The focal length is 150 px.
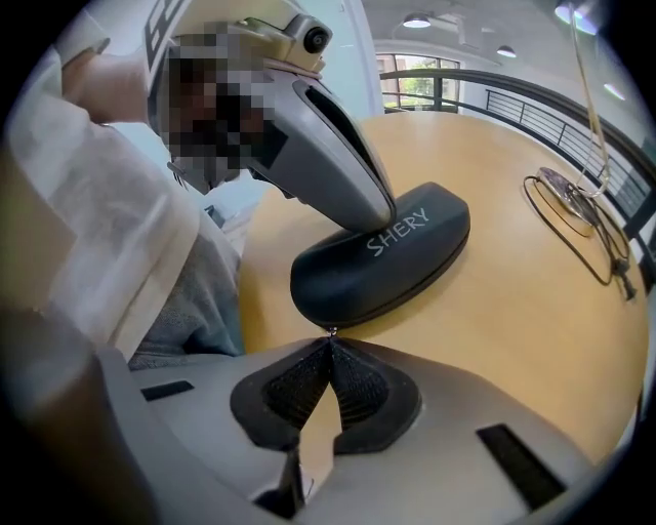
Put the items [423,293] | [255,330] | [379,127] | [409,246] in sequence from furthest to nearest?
[379,127] → [255,330] → [423,293] → [409,246]

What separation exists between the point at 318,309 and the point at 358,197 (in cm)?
6.7

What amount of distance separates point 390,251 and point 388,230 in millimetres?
15

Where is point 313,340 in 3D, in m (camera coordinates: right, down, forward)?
(-0.012, 0.055, 0.100)

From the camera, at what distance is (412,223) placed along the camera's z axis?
9.2 cm

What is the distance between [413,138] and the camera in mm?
273

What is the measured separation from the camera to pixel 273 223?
0.229 m

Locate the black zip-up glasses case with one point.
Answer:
[385, 260]

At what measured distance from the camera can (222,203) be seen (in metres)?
1.684

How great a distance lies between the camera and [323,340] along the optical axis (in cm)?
10.2

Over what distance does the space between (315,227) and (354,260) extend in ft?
0.386

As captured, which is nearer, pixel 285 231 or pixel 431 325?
pixel 431 325

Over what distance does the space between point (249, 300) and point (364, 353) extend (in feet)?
0.468

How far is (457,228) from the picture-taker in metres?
0.091

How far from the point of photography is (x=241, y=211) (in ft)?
5.876

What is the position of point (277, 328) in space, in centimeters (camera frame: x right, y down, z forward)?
(-5.1, 6.6, 14.0)

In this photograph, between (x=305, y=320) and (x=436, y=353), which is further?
(x=305, y=320)

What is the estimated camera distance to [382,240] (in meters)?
0.091
